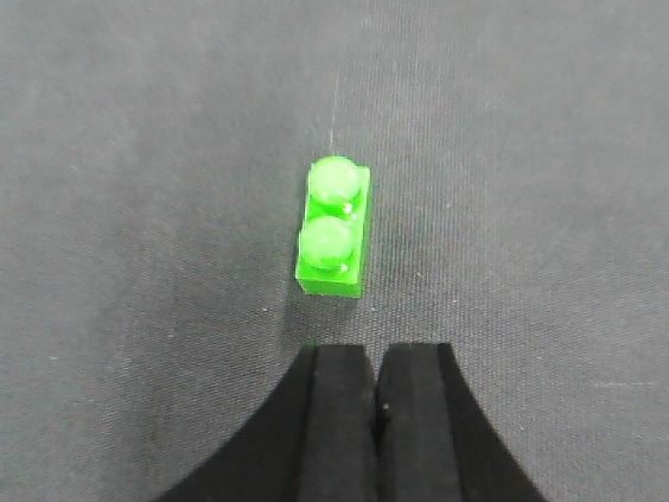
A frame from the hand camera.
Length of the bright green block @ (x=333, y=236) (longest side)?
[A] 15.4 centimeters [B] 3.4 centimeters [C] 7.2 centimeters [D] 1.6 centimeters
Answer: [C] 7.2 centimeters
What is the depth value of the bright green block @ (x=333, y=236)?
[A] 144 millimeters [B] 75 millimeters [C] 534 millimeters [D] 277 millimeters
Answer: [D] 277 millimeters
